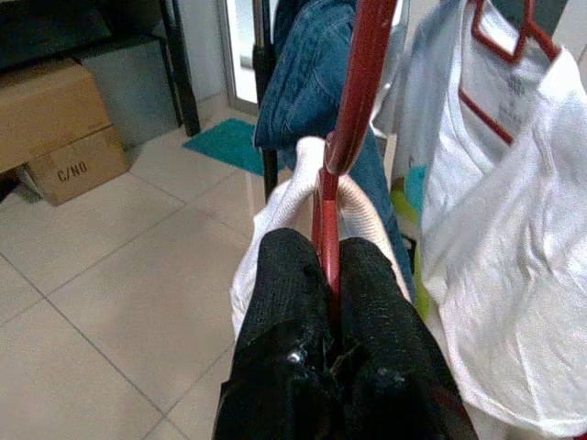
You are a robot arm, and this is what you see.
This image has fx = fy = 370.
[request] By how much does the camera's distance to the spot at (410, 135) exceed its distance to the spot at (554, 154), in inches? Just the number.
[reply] 8.0
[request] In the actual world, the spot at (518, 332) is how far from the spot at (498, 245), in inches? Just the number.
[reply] 2.9
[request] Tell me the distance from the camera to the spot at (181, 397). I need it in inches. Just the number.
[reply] 34.2
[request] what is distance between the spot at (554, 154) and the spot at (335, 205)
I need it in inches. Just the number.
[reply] 9.6
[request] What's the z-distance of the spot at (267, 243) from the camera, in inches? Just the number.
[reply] 3.4
